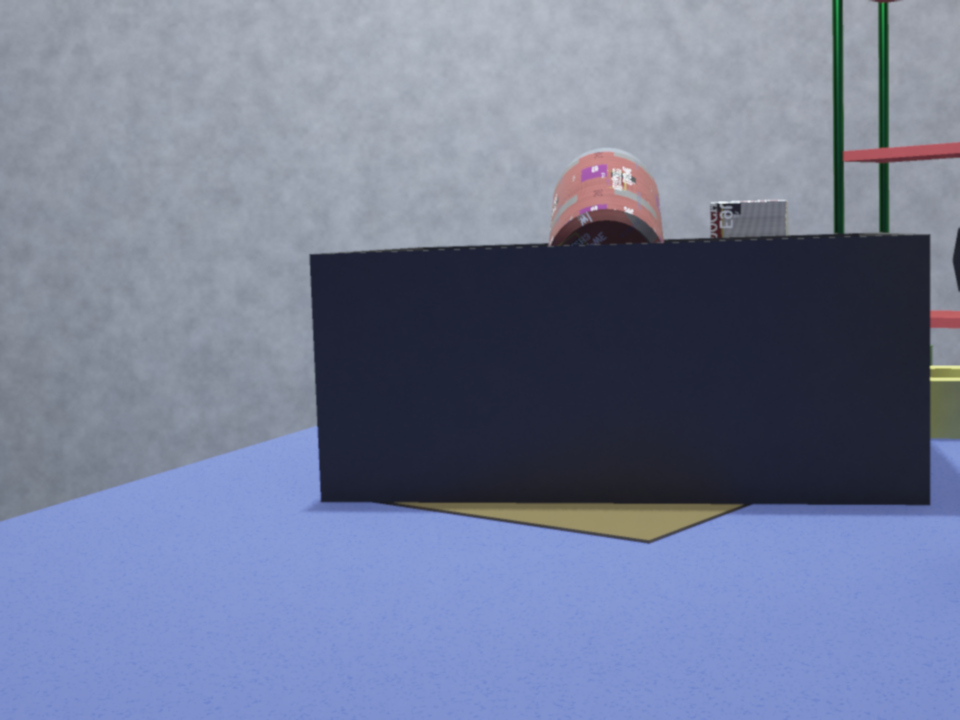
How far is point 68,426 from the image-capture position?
359.0 cm

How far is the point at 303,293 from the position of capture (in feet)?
11.667

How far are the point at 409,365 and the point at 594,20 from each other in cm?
280.7

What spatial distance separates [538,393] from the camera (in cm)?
84.7

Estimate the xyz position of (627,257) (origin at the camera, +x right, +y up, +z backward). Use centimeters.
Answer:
(9.5, 6.6, -82.7)

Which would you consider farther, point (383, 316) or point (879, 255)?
point (383, 316)

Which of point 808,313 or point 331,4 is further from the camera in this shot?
point 331,4

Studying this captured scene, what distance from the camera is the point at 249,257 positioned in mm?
3546

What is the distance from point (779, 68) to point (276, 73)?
4.496ft

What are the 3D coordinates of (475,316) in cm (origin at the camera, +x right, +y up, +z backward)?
(-0.3, 2.9, -84.9)

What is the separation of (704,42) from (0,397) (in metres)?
2.177

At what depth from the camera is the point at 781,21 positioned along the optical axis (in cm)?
348.8

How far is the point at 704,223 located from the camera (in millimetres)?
3540

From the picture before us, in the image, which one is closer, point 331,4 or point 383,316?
point 383,316

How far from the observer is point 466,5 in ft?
11.424

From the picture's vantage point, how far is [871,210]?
3537mm

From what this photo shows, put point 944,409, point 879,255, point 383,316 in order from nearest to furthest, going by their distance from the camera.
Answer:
point 879,255 → point 383,316 → point 944,409

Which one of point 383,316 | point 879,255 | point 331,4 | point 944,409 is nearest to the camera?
point 879,255

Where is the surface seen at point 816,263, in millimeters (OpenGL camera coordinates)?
(211, 61, -806)

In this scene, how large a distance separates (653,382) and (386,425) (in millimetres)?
182

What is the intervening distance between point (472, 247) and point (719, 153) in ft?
8.266

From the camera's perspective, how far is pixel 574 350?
0.840 m

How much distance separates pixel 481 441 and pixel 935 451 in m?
0.388
